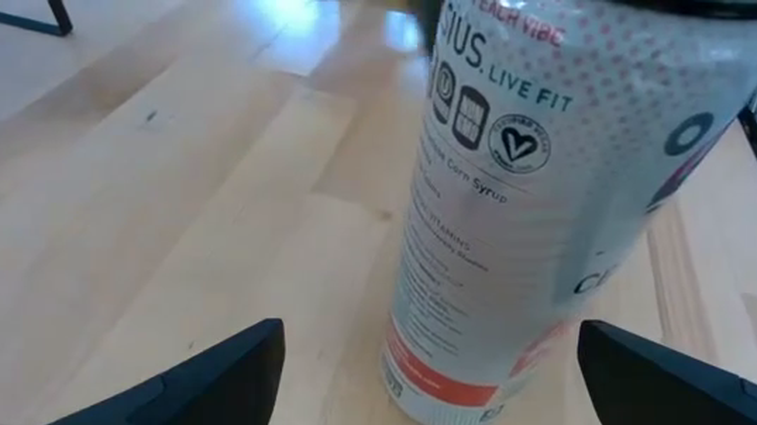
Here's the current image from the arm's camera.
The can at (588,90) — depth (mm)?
67 millimeters
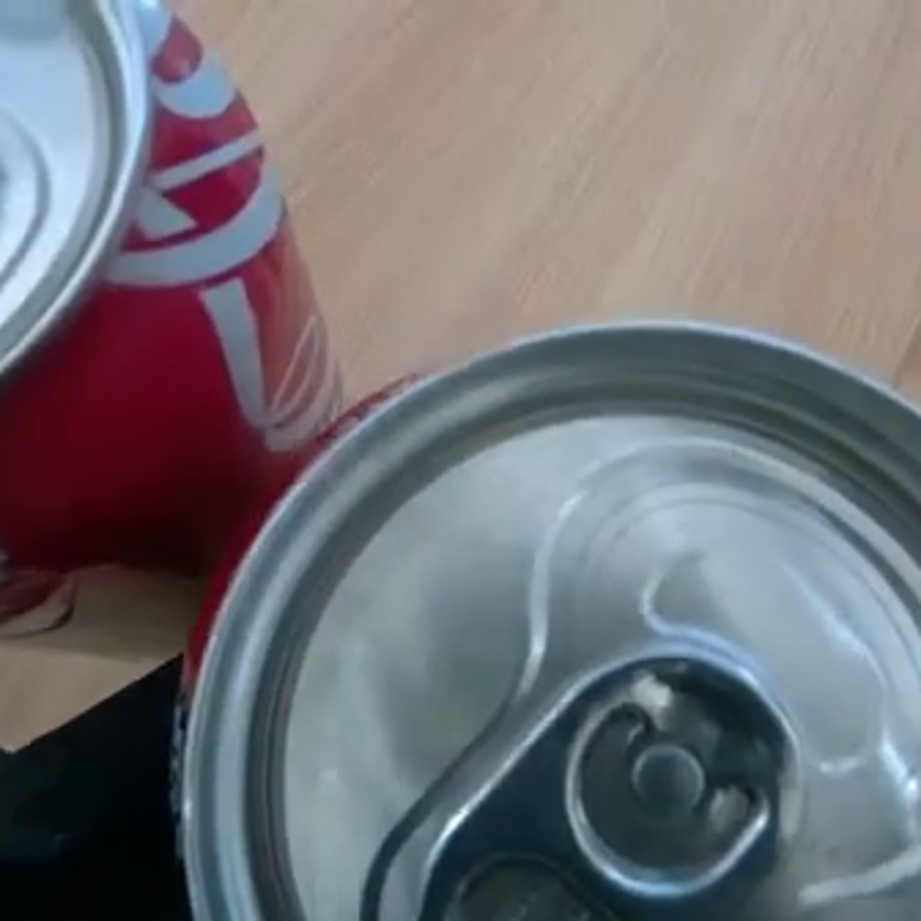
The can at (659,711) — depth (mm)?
59 millimeters
